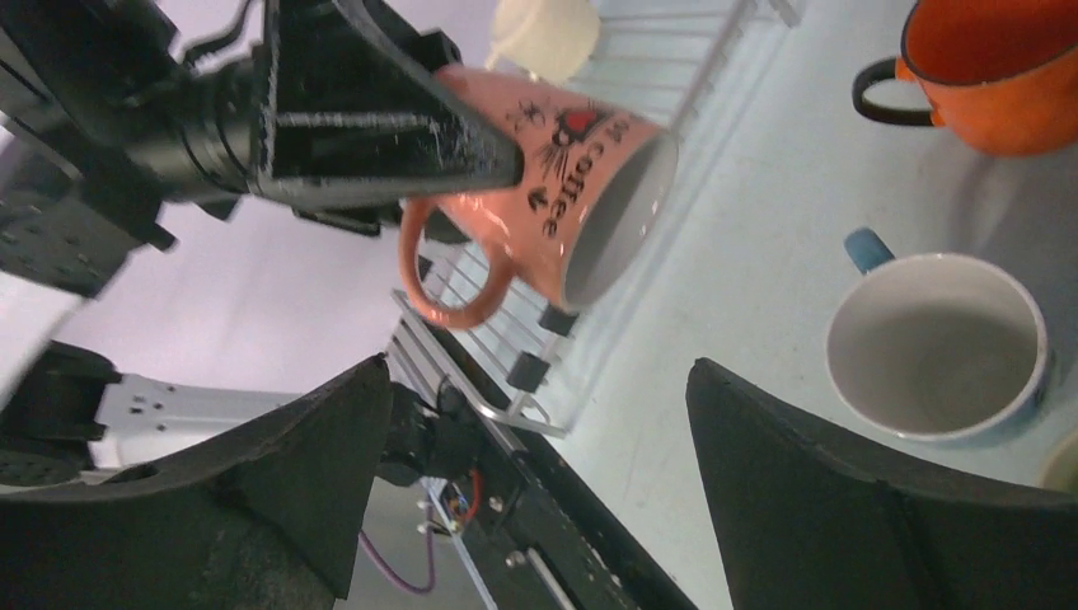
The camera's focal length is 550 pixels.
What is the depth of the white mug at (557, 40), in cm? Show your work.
True size ≈ 11.1 cm
Edges: (492, 30), (594, 46)
Size in the image = sqrt((594 - 492)^2 + (46 - 30)^2) = 103 px
Depth = focal length * true size / size in the image = 550 * 11.1 / 103 = 59.3 cm
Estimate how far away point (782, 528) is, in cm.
9.2
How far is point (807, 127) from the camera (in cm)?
42.3
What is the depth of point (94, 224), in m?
0.241
